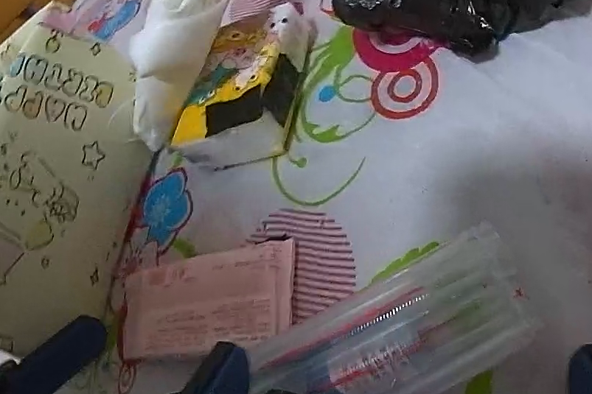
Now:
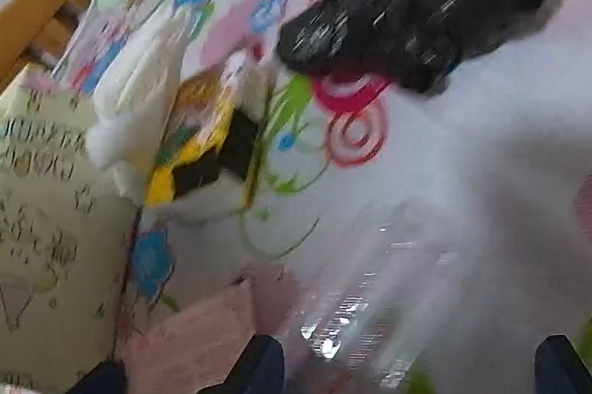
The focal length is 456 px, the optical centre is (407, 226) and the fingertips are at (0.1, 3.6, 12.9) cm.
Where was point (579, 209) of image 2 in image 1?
out of view
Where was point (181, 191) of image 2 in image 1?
[214, 131]
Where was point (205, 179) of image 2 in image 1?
[245, 117]
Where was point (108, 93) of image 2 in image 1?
out of view
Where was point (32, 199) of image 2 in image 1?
[36, 147]
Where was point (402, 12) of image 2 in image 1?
out of view
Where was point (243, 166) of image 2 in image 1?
[283, 111]
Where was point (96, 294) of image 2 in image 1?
[92, 256]
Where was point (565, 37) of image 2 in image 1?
out of view
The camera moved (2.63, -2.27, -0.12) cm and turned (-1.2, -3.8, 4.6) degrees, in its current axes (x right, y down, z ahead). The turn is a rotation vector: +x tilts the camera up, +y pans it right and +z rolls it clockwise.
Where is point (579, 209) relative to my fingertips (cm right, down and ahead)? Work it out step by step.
In image 1: out of view, so can't triangulate
Depth by eye ~ 13.2 cm
Right of the camera ~ 5.3 cm
Down from the camera ~ -0.5 cm
Offset = (right, down, depth) - fingertips = (5.3, -0.5, 13.2) - (0.1, 3.6, 12.9) = (5.2, -4.1, 0.3) cm
If I closed now, would that point be between the fingertips? no
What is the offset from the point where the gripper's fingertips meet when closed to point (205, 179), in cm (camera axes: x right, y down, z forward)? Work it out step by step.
In image 1: (245, 117)
Lens distortion: too large to triangulate
Depth by eye ~ 17.3 cm
Right of the camera ~ -8.3 cm
Down from the camera ~ -1.9 cm
Offset = (right, down, depth) - fingertips = (-8.3, -1.9, 17.3) - (0.1, 3.6, 12.9) = (-8.4, -5.5, 4.4) cm
If I closed now, would that point be between the fingertips? no
